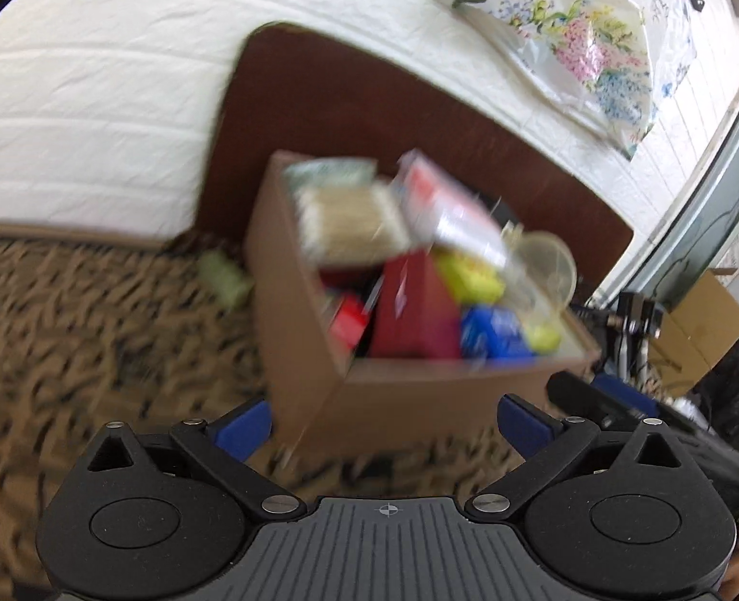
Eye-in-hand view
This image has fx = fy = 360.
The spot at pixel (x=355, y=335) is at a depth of 0.21 m.
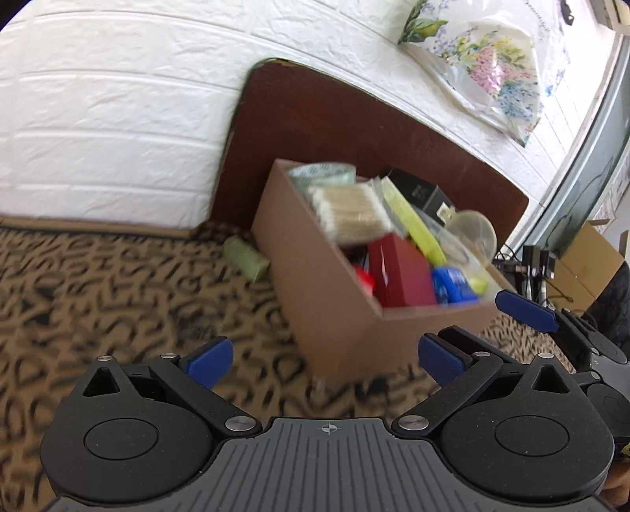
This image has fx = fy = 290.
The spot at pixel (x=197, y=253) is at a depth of 0.34 m.
